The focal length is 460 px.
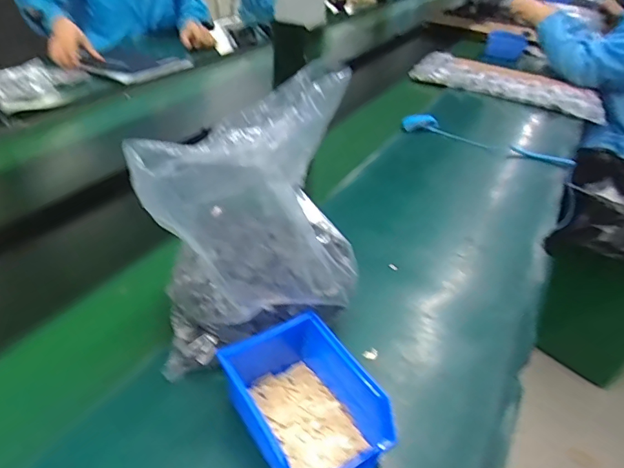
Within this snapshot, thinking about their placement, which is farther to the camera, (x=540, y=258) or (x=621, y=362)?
(x=621, y=362)

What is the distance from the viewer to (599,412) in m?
1.285

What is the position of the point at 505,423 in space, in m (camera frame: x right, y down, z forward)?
(0.195, 0.191, 0.462)

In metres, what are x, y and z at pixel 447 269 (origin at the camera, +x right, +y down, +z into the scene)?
(0.192, 0.051, 0.650)

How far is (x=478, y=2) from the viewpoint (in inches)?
87.02

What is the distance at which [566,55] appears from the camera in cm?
137.3

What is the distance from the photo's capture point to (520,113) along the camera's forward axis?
117.8cm

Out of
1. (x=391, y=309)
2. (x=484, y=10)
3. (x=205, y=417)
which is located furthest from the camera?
(x=484, y=10)

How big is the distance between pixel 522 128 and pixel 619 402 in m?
0.842

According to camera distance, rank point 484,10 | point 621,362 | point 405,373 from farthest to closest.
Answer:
point 484,10, point 621,362, point 405,373

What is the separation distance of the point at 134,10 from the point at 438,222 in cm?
128.4

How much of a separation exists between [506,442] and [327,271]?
24.0cm

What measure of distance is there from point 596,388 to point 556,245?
521mm

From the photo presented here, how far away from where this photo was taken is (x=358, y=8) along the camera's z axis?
2.295 meters

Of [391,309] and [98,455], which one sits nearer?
[98,455]

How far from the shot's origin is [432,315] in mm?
581

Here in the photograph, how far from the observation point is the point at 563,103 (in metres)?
1.204

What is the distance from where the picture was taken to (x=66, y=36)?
1.195 meters

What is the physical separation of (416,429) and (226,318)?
8.54 inches

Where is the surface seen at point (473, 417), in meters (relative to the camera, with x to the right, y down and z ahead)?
(0.166, 0.188, 0.471)

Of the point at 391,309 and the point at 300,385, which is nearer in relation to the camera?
the point at 300,385

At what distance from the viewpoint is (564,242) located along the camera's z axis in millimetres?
1100

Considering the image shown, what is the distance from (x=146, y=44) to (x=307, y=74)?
4.383 feet
